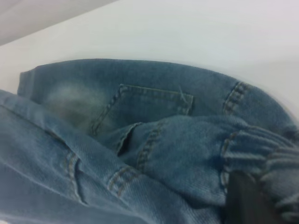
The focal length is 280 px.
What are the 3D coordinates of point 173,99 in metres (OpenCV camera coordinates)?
(0.028, -0.016, 0.294)

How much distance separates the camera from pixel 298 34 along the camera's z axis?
0.24 metres

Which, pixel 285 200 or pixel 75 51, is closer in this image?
pixel 285 200

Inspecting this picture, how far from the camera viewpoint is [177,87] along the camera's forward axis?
29.7 centimetres

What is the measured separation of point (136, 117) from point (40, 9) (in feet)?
1.34

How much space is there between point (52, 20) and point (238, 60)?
1.576ft

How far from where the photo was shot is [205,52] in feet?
1.00

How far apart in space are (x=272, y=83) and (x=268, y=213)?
183 mm

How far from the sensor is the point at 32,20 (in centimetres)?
63.2

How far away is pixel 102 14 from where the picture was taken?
17.56 inches

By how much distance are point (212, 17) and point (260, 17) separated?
53mm

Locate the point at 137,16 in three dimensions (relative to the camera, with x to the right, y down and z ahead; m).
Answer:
(-0.013, -0.135, 0.390)

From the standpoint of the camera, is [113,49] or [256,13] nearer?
[256,13]

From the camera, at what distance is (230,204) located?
122 mm

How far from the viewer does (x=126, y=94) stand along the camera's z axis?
335 mm

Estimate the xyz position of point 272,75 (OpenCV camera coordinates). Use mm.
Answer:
(110, -35, 252)

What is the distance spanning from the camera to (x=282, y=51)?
25.1 cm

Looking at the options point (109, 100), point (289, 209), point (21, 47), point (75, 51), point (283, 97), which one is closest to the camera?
point (289, 209)

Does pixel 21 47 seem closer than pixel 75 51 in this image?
No

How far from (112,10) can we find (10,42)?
1.176 ft

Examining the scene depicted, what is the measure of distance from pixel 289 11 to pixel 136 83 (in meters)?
0.17

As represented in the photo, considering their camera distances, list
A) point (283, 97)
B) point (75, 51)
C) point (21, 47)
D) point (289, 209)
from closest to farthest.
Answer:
point (289, 209)
point (283, 97)
point (75, 51)
point (21, 47)

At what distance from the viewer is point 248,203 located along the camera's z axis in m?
0.10
